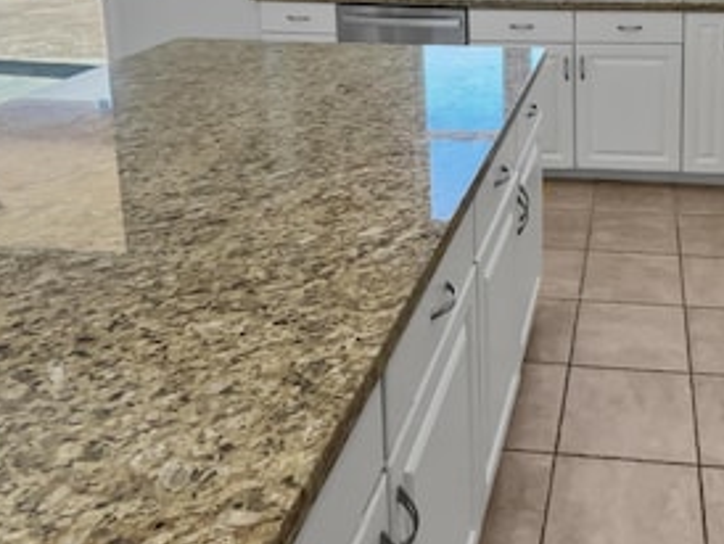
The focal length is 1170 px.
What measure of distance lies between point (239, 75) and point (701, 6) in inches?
104

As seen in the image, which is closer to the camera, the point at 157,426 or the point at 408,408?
the point at 157,426

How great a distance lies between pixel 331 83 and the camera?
9.32ft

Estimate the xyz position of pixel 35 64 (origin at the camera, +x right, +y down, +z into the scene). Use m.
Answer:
(-1.83, -1.16, 6.62)

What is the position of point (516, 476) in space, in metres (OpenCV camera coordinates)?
(0.37, 0.49, 2.80)

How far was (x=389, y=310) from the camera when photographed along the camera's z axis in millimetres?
1387

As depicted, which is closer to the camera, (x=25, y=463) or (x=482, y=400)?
(x=25, y=463)

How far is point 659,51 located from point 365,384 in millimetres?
4135

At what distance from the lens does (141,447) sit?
107cm

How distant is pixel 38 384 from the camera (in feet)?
3.96

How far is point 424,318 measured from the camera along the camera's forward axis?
1619mm

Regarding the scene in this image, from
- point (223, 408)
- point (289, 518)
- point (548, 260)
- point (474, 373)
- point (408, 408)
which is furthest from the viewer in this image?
point (548, 260)

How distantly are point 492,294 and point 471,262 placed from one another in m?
0.33

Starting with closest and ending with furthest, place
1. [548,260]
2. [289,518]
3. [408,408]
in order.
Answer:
[289,518] < [408,408] < [548,260]

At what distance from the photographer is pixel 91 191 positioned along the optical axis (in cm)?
193

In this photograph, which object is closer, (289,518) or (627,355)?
(289,518)

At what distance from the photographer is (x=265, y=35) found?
536 cm

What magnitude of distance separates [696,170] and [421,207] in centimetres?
366

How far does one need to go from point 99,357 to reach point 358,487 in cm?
31

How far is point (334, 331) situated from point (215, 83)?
1.69 m

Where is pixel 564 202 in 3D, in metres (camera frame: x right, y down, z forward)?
(0.89, -0.31, 5.09)

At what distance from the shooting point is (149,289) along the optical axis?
147 centimetres

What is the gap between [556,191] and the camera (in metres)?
5.26
